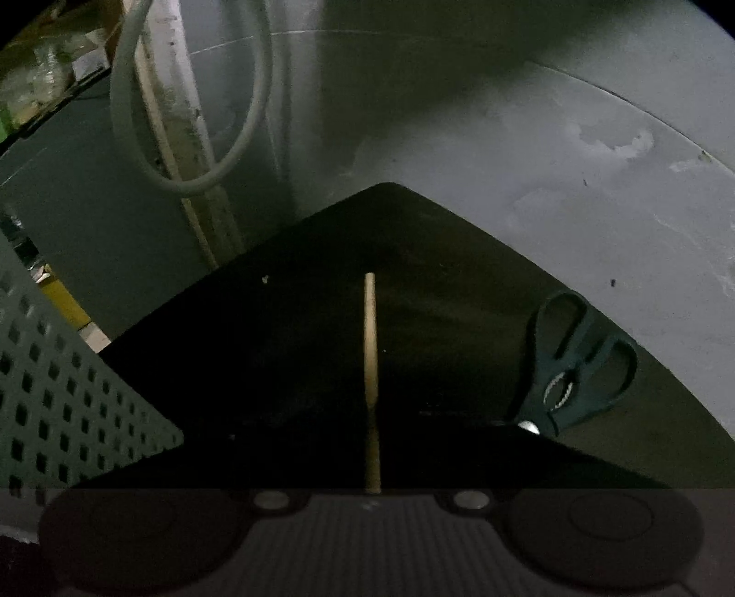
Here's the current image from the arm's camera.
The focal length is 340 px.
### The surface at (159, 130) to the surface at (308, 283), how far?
339 mm.

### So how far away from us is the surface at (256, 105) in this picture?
310 mm.

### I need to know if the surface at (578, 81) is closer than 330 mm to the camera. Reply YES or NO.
YES.

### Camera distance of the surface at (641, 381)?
172 mm.

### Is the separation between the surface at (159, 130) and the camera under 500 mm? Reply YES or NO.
YES.

